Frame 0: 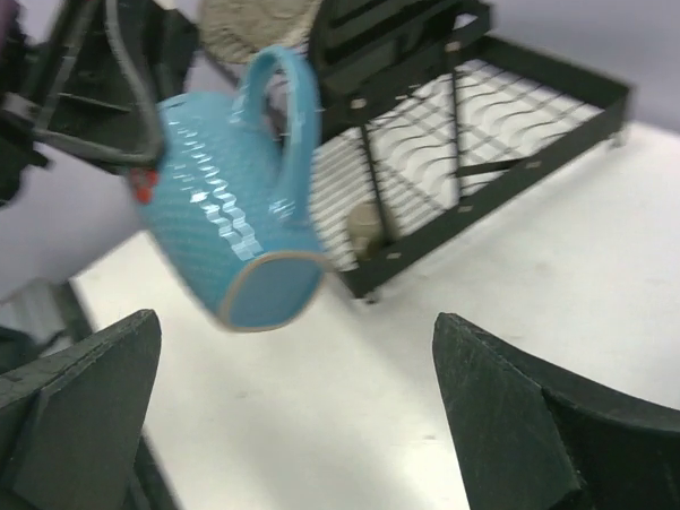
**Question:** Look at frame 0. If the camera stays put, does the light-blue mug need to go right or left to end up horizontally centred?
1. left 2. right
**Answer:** 2

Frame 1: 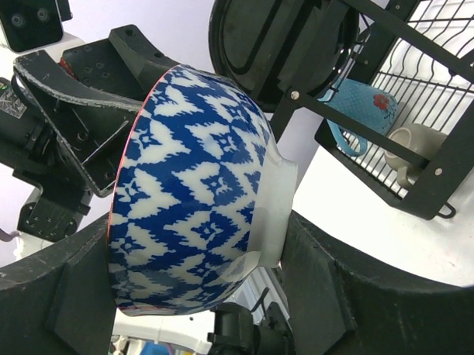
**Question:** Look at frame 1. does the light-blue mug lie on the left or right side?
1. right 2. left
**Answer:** 1

